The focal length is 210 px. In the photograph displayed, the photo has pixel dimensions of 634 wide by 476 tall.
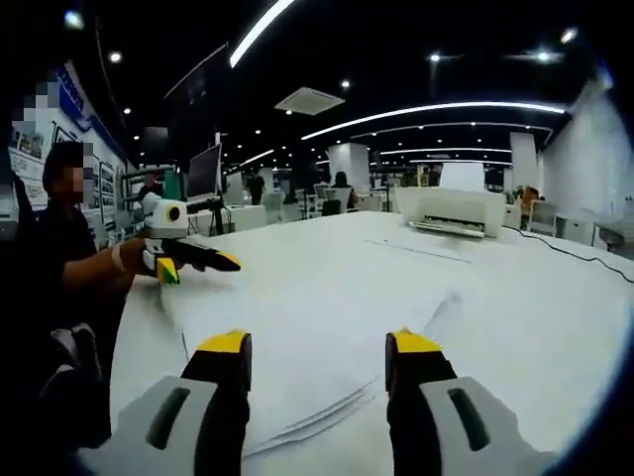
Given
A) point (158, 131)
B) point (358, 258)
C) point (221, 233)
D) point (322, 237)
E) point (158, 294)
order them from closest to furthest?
point (158, 294) → point (358, 258) → point (322, 237) → point (221, 233) → point (158, 131)

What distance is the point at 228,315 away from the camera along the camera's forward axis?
22.6cm

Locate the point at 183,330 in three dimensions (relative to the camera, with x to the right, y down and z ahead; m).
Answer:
(-0.154, 0.104, 0.188)

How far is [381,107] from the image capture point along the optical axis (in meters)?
3.648

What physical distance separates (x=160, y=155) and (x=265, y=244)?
1497 millimetres

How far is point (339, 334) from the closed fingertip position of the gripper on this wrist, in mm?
76

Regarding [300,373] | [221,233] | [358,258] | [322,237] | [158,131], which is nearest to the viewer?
[300,373]

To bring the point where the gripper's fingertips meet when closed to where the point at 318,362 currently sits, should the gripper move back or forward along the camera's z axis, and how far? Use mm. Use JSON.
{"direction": "forward", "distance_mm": 29}

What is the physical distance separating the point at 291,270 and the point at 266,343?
0.198m

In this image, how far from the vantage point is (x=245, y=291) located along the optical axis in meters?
0.294

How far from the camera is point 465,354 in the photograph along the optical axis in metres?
0.133

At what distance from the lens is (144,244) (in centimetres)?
25.1

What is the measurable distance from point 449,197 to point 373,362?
639 millimetres

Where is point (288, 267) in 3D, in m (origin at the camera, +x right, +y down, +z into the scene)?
(-0.054, 0.050, 0.387)

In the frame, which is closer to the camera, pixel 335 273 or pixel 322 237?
pixel 335 273

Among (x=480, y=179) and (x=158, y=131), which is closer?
(x=480, y=179)

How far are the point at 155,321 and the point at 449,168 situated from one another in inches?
45.11

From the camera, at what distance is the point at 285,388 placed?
0.129 metres

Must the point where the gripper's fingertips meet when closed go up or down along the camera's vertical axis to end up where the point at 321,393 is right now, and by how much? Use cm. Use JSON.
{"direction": "down", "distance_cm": 5.7}

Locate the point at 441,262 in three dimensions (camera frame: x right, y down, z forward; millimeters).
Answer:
(245, 43, 361)

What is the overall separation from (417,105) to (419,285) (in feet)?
14.295

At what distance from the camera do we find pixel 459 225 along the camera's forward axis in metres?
0.614

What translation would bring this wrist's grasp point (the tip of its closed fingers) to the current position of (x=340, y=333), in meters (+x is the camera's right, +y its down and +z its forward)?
(0.011, 0.038, 0.067)

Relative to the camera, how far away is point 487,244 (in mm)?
446

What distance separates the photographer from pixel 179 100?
2.386 feet

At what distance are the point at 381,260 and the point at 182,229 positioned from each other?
0.373 meters

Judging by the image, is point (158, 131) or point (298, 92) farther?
point (298, 92)
